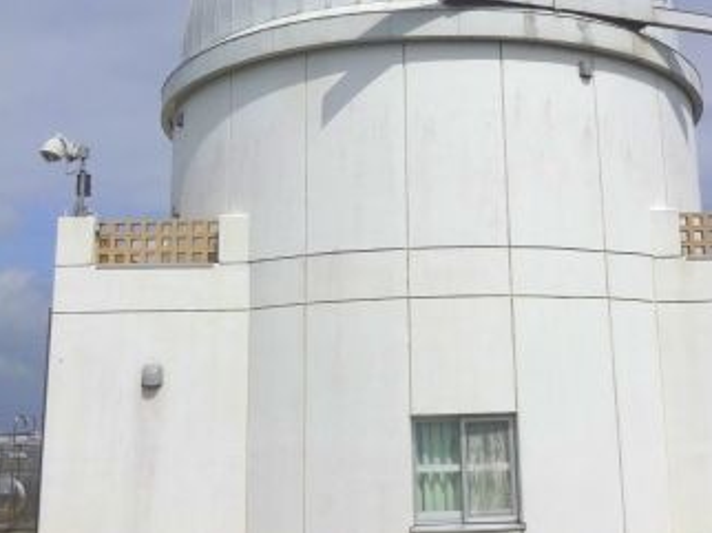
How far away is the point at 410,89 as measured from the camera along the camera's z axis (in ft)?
42.8

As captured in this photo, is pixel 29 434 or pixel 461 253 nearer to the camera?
pixel 461 253

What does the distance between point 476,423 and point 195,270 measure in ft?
13.3

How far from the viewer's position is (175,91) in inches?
606

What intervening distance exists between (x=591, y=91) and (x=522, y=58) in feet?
3.42

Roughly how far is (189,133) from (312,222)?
307 cm

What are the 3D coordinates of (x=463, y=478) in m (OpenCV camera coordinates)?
(1.25, 2.44, 12.50)

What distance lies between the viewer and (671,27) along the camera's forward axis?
1391cm

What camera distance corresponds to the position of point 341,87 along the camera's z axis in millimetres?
13259

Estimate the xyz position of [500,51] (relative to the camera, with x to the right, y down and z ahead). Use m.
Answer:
(1.82, -2.70, 13.12)

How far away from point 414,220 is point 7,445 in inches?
520

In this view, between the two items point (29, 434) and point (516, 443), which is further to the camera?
point (29, 434)

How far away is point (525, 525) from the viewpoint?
12297 millimetres

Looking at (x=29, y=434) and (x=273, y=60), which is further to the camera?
(x=29, y=434)

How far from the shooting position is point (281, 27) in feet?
44.6

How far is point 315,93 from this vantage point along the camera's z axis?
528 inches

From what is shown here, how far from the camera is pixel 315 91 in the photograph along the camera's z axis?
528 inches

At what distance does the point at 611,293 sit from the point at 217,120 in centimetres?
576

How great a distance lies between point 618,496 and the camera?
41.7 ft

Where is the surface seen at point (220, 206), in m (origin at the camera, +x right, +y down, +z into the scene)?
(-1.80, -0.81, 14.31)

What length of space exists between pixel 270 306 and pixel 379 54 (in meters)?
3.43
